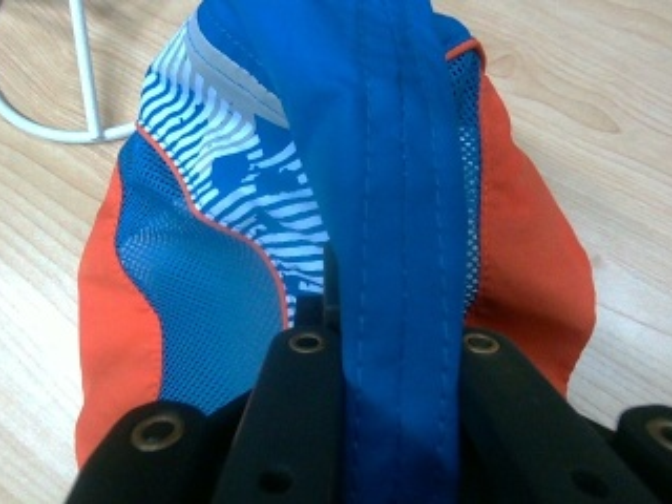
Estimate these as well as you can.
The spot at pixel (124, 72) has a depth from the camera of 0.22 m.
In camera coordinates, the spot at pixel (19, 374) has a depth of 0.19 m.
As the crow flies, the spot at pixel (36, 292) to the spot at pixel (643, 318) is 0.25 m.
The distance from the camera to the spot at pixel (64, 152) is 0.21 m.
